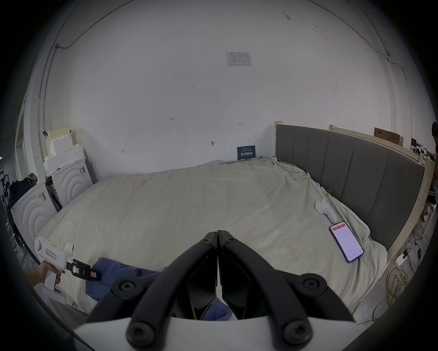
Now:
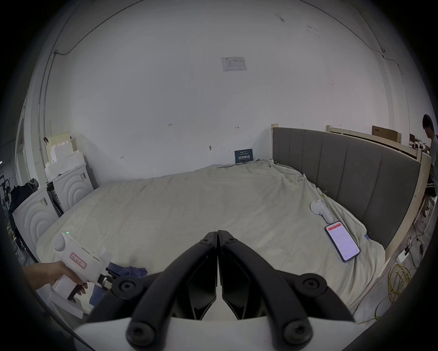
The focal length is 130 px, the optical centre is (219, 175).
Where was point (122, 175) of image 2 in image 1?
[122, 170]
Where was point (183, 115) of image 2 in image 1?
[185, 110]
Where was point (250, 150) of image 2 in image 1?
[253, 147]
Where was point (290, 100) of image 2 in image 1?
[295, 98]
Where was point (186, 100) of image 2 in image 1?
[189, 94]
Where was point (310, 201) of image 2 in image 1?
[314, 200]
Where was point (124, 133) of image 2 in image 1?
[125, 127]
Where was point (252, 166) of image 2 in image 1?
[254, 163]
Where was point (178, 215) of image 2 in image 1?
[180, 212]
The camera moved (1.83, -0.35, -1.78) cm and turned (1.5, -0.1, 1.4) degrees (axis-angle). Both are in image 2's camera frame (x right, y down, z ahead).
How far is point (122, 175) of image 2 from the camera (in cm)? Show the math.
Same point in image 1: (122, 170)
Lens distortion: too large to triangulate
Estimated depth ≈ 124.2 cm
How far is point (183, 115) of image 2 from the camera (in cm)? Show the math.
Same point in image 1: (185, 110)
Lens distortion: too large to triangulate
Estimated depth ≈ 108.1 cm
